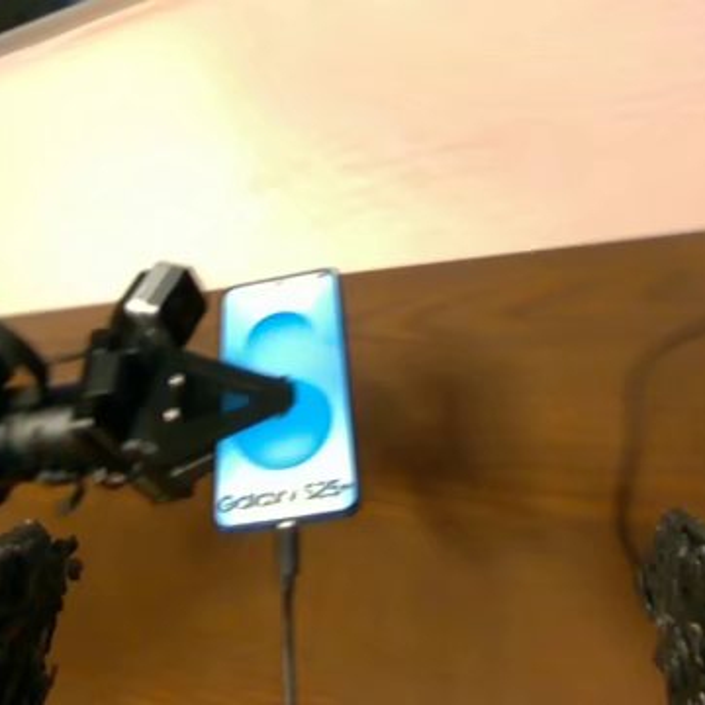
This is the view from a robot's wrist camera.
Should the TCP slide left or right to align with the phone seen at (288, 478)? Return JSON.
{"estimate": "left"}
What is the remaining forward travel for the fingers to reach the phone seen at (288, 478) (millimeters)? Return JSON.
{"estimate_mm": 196}
